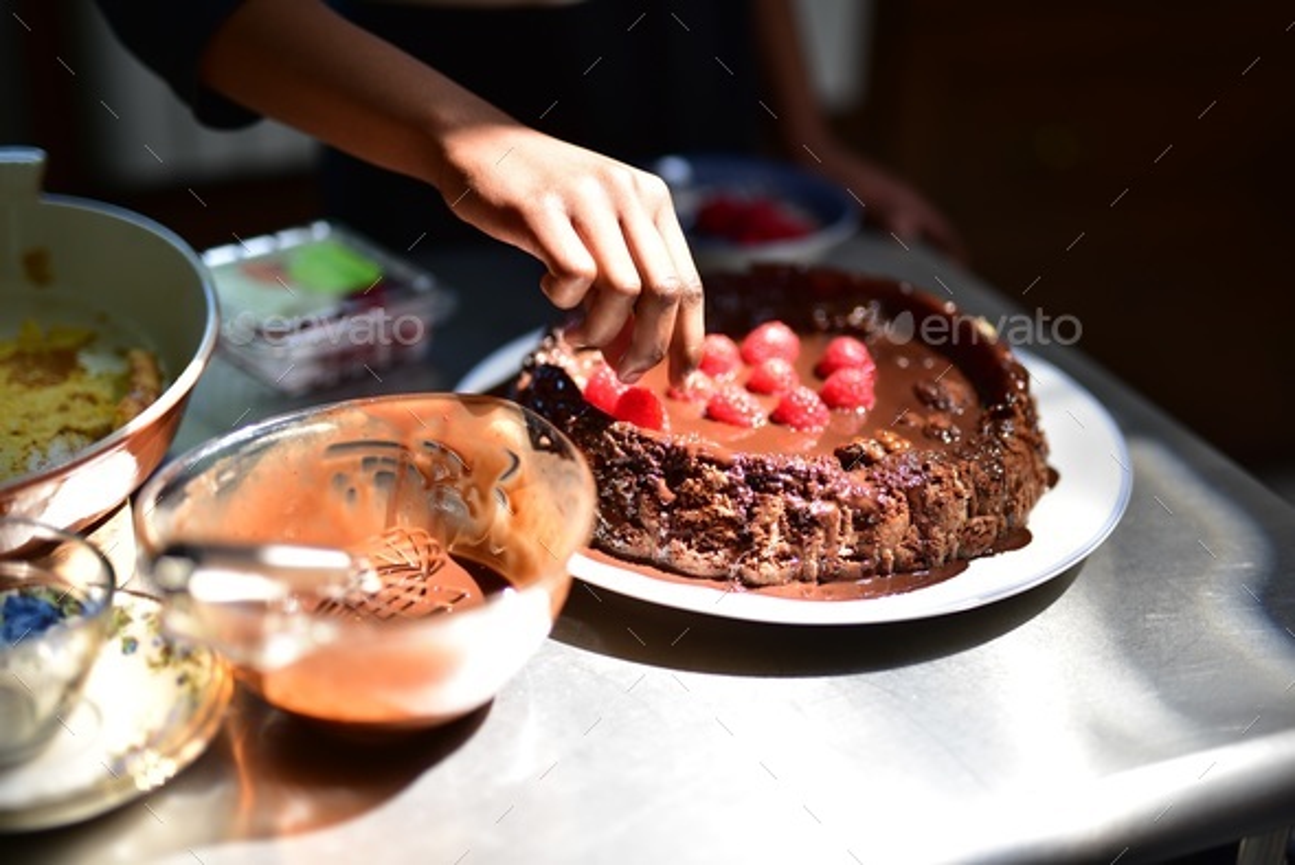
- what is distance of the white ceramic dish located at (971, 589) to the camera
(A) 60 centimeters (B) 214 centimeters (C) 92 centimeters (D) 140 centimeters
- (C)
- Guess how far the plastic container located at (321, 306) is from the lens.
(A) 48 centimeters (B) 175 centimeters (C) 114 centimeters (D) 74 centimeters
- (C)
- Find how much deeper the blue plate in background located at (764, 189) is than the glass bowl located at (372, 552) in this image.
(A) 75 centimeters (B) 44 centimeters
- (B)
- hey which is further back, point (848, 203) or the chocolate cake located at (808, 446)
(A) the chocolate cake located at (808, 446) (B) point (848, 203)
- (B)
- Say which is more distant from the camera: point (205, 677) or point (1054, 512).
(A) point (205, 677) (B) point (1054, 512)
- (B)
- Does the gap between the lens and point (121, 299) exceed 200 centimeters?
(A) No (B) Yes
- (A)
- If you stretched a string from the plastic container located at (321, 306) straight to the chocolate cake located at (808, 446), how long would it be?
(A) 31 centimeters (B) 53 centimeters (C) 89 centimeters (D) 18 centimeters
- (A)
